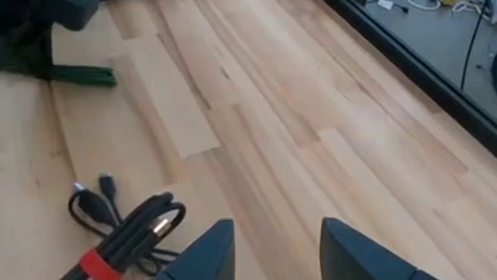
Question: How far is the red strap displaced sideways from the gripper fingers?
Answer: Probably 10.4 cm to the left.

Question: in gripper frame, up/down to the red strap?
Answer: It's 10.6 cm down.

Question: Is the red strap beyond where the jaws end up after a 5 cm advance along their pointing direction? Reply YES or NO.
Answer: YES

